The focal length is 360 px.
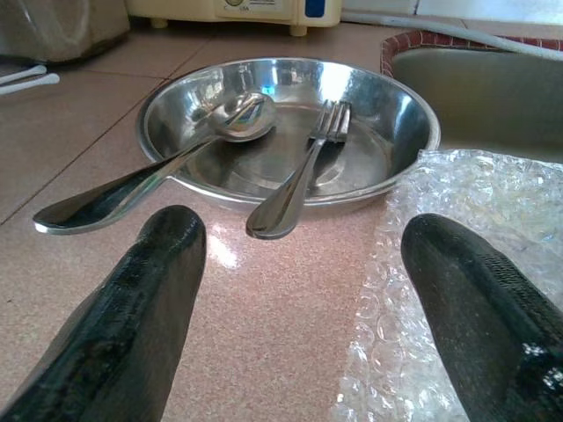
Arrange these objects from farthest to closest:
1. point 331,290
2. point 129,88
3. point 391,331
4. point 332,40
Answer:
point 332,40 → point 129,88 → point 331,290 → point 391,331

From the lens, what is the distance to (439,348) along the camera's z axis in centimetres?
8.4

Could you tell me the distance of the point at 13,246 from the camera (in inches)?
6.50

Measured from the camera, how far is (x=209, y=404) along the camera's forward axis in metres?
0.116

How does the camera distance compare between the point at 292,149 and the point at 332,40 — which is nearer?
the point at 292,149

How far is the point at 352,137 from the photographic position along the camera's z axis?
232 millimetres

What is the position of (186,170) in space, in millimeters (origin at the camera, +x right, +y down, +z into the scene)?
(-49, -20, 183)

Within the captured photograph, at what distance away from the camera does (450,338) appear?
0.078 metres

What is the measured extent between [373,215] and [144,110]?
5.39 inches

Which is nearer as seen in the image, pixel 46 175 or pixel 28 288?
pixel 28 288

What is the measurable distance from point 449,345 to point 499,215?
75 millimetres

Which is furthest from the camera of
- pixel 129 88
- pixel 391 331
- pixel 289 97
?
pixel 129 88

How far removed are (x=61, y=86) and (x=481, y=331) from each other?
333 mm

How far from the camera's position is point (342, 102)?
0.815 ft

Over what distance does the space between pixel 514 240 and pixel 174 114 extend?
186 mm

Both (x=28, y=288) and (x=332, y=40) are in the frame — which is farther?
(x=332, y=40)

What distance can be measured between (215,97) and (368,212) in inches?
5.05

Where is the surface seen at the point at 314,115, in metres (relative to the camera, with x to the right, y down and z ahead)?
(0.023, -0.066, 0.247)

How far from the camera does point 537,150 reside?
455mm

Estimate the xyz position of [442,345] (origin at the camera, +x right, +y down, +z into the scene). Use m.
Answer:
(0.038, 0.032, 0.082)

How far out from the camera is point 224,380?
4.79 inches

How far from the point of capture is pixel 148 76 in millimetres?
304

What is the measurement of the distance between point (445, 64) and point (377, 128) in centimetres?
25.4
